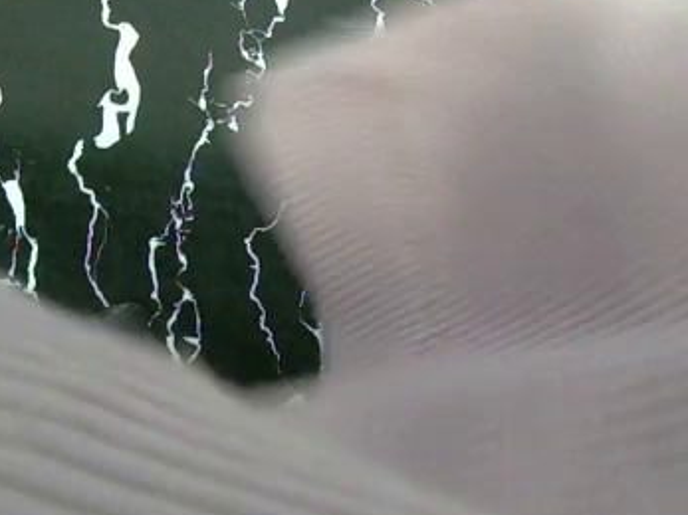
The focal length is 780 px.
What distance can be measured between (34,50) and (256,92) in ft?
0.265

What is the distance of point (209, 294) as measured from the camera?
10.71 inches

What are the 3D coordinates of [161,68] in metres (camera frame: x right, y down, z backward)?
(-0.068, -0.071, -0.291)

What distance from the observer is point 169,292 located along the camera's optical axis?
0.268 m

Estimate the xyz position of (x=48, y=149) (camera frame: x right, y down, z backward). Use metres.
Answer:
(-0.102, -0.037, -0.270)

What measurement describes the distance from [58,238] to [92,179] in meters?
0.024

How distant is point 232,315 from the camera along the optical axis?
272mm

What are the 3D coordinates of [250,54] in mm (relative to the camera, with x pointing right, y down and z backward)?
(-36, -80, -305)

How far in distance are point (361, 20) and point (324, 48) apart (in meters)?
0.024

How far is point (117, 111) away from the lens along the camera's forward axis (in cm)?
28.1

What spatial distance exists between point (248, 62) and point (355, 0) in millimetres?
59

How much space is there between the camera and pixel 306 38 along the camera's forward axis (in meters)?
0.315

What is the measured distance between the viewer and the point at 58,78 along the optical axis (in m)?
0.278

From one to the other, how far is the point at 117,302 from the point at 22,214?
4.3 cm

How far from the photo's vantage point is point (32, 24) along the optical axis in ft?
0.922

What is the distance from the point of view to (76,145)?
0.896ft

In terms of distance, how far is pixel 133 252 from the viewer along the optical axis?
0.268 metres
